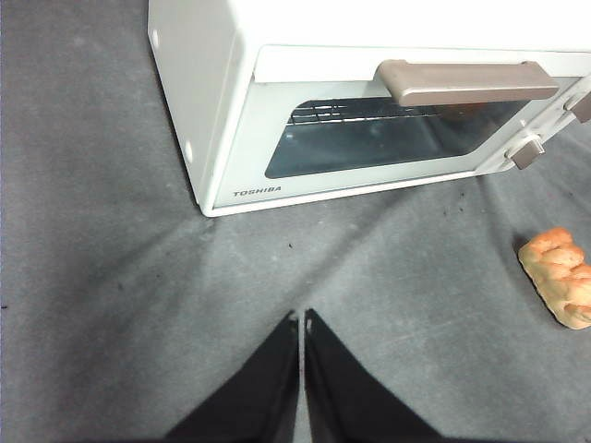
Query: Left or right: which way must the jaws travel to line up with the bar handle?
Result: right
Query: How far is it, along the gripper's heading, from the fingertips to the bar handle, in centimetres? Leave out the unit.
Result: 15.5
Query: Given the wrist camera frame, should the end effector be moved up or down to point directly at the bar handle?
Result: up
